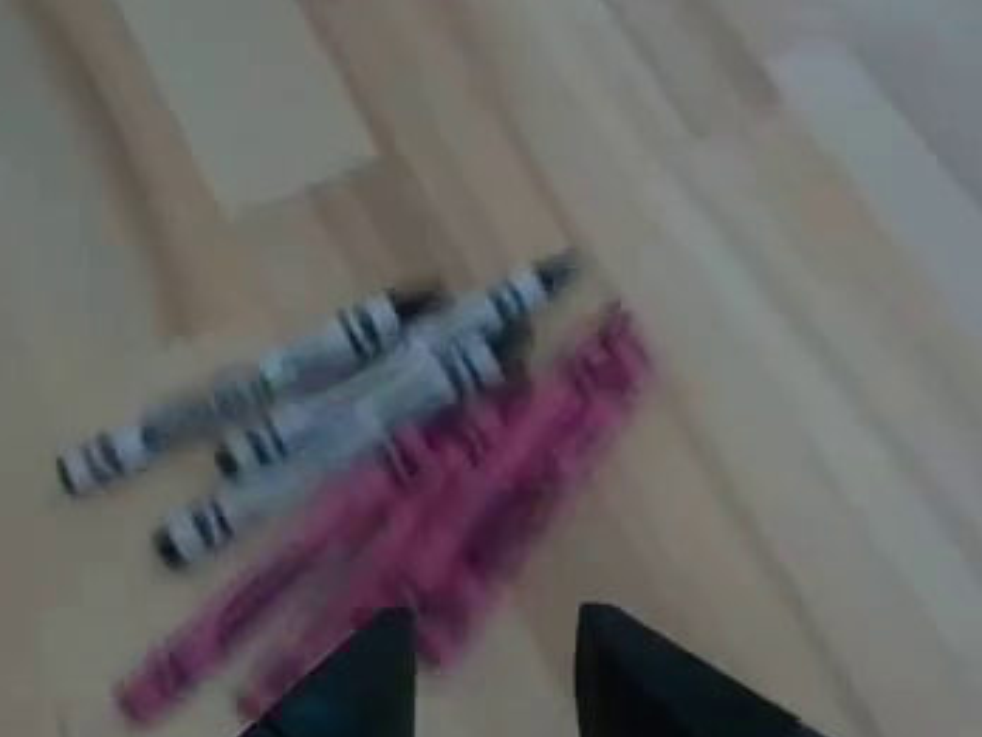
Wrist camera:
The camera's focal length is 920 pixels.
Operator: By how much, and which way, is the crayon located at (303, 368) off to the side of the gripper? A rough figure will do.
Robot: 3 centimetres left
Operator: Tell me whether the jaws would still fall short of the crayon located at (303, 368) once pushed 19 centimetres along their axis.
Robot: no
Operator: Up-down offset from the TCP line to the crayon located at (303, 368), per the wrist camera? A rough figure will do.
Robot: 1 centimetre up
